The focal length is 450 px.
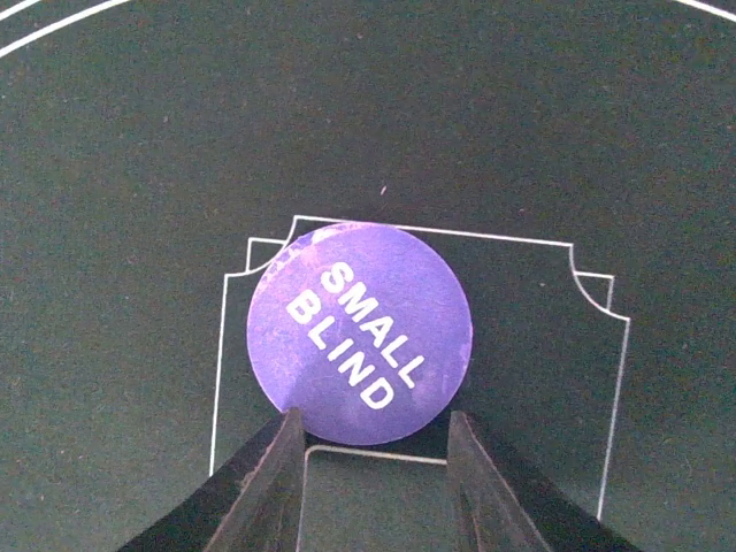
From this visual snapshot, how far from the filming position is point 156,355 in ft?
0.330

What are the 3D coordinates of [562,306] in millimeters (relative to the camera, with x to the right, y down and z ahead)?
(42, 6, 94)

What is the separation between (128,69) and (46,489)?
98 mm

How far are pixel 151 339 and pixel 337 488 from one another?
0.053 m

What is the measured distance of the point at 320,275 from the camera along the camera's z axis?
0.091m

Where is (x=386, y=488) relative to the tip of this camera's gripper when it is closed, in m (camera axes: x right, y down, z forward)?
(0.002, 0.014, 0.004)

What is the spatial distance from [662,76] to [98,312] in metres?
0.130

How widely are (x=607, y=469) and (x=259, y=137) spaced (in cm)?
10.4

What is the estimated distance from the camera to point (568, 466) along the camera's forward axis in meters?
0.097

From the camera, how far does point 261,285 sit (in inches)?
3.66

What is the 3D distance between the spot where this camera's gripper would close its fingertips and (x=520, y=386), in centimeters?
3.2

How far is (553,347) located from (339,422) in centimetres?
4.8

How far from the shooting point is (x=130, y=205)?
99mm

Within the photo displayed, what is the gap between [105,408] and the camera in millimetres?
102

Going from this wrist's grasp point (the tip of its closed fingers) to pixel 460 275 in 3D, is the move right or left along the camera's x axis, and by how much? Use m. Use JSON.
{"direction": "right", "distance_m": 0.018}

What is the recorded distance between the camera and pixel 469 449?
7.5cm

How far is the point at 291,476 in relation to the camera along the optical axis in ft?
0.273

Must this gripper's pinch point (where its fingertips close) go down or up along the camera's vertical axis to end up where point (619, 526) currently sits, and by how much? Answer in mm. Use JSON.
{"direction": "down", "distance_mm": 21}

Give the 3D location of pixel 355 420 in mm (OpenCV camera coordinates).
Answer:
(-2, 30, 94)

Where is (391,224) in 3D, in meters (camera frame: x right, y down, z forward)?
(0.006, -0.011, 0.095)

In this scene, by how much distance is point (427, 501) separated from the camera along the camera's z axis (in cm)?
9.9
